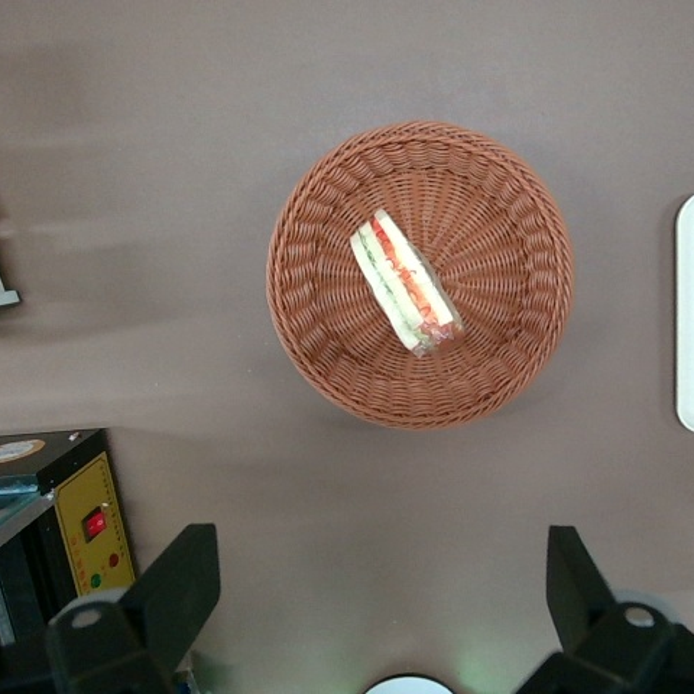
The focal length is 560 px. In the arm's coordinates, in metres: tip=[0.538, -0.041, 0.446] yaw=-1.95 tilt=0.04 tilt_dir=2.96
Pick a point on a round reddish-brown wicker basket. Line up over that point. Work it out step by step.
Round reddish-brown wicker basket: pixel (472, 206)
Spot straight below the gripper: (409, 339)
Gap right in the image ≈ 0.063 m
Gap up in the image ≈ 0.114 m
Image right, in the arm's axes = (cos(yaw), sin(yaw)) = (cos(-1.95), sin(-1.95)) = (-0.370, -0.929)
Image up, in the arm's axes = (-sin(yaw), cos(yaw)) = (0.929, -0.370)
Move = gap right · image right + gap up · image up = 0.063 · (-0.370, -0.929) + 0.114 · (0.929, -0.370) = (0.083, -0.101) m
Goal = tip + move = (0.538, -0.041) + (0.083, -0.101) = (0.621, -0.142) m
Length of the move = √(0.083² + (-0.101)²) = 0.131 m
Lined up before moving (within 0.02 m)? 0.131 ≥ 0.02, so no
